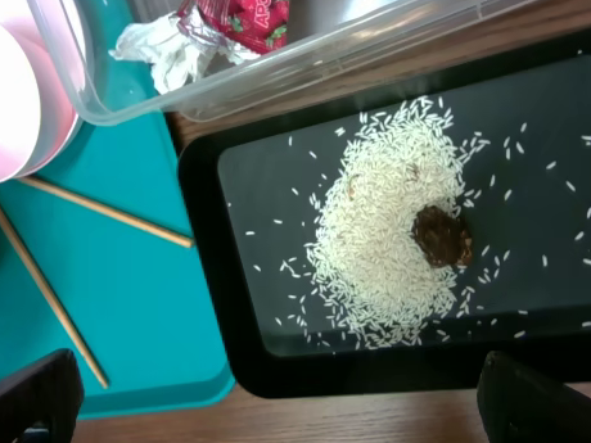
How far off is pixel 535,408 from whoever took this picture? From the viewpoint of this photo, pixel 535,408 is 0.077 m away.
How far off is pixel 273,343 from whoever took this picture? From the viewpoint of this photo, pixel 273,343 is 0.326 m away.
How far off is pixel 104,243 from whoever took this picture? From the viewpoint of this photo, pixel 104,243 is 0.345 m away.
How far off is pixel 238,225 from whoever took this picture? From the viewpoint of this photo, pixel 238,225 is 0.311 m away.
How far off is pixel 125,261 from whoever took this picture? From the viewpoint of this photo, pixel 125,261 is 0.344 m away.
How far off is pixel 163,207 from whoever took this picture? From the viewpoint of this photo, pixel 163,207 is 0.324 m away.
